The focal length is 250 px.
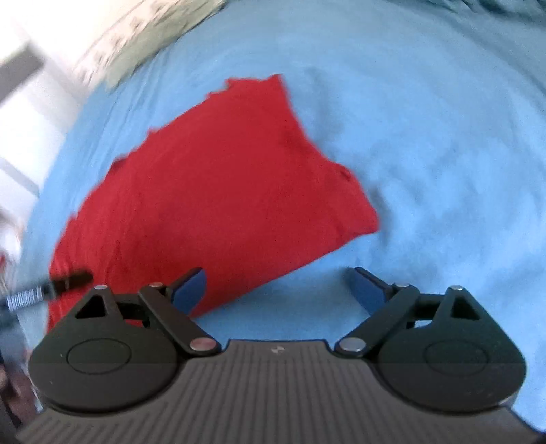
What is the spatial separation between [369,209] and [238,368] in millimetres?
156

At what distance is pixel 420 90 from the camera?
0.736 feet

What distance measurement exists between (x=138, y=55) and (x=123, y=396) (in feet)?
4.034

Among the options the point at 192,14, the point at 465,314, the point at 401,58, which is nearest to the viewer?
the point at 465,314

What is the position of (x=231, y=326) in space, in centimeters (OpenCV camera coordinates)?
(-3.6, 8.3, 18.5)

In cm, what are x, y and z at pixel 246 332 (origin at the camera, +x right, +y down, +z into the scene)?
(-2.4, 8.5, 17.8)

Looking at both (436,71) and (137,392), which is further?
(436,71)

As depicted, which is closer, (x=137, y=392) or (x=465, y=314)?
(x=137, y=392)

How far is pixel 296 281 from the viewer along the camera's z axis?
184mm

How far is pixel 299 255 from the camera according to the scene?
190 mm

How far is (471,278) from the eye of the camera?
0.135 metres

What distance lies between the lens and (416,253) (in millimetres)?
162

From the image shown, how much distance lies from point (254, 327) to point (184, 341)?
0.127m

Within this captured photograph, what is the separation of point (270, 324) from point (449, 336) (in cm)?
14.0

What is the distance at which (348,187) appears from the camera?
194mm

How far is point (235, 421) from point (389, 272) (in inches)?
6.08

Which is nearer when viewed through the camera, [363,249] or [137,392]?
[137,392]

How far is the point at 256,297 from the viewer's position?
0.621 ft

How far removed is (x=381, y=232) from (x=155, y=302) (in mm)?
160

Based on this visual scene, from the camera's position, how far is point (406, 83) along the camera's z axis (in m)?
0.237

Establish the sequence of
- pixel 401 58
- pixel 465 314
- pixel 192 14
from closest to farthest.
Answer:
1. pixel 465 314
2. pixel 401 58
3. pixel 192 14

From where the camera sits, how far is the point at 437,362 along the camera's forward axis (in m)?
0.045

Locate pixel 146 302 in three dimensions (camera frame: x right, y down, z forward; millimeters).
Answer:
(-46, 29, 77)
